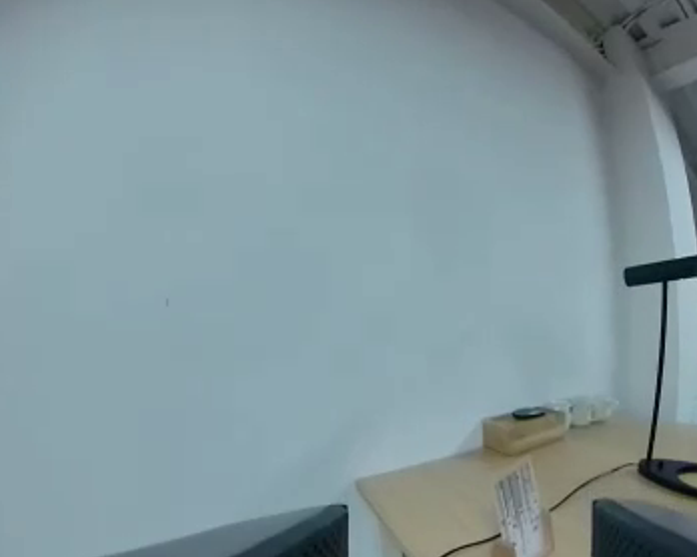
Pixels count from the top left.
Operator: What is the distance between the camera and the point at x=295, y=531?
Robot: About 6.1 centimetres
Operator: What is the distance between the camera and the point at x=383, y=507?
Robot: About 44.1 centimetres
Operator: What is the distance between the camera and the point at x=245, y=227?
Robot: About 62.4 centimetres
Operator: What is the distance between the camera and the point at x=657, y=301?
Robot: About 80.6 centimetres
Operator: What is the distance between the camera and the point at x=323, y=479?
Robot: About 56.1 centimetres
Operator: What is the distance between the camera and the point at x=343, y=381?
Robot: About 61.3 centimetres
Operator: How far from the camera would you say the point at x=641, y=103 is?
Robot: About 94.3 centimetres
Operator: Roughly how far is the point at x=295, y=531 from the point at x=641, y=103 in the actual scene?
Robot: About 183.5 centimetres
